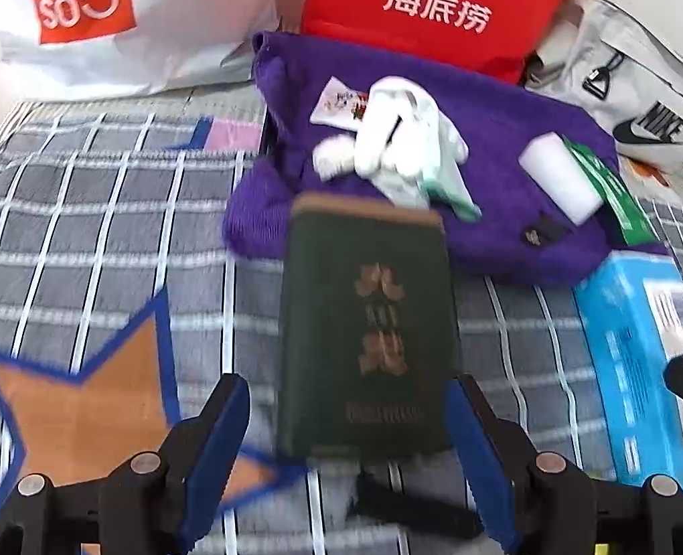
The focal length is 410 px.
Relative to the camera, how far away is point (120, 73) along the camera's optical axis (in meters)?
0.26

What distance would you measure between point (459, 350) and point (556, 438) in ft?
0.40

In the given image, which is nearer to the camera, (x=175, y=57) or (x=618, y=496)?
(x=618, y=496)

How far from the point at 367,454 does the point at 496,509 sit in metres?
0.08

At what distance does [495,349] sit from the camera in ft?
0.80

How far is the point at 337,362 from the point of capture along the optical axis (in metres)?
0.16

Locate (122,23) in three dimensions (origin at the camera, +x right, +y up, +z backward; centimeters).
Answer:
(-14.6, 16.9, -20.8)

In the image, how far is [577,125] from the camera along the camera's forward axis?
0.37 meters

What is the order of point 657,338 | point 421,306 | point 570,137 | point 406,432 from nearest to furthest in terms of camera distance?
point 406,432 < point 421,306 < point 657,338 < point 570,137

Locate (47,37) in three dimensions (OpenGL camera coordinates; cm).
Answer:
(-21.5, 17.4, -20.3)

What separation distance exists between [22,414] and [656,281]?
0.41m

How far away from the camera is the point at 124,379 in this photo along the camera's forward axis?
0.19 m

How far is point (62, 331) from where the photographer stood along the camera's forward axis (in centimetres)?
19.3

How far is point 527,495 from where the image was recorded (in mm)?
68

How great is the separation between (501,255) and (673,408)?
0.509ft

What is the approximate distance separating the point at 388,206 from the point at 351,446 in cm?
11.7

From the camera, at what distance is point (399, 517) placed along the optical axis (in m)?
0.18

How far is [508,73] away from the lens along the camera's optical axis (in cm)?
35.8

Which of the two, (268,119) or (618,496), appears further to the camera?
(268,119)

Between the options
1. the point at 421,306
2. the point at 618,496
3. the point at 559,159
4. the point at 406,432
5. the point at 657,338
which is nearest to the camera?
the point at 618,496

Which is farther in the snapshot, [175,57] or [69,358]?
[175,57]

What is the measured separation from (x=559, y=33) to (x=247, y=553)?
518 millimetres

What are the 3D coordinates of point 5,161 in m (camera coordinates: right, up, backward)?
(-0.260, 0.090, -0.231)
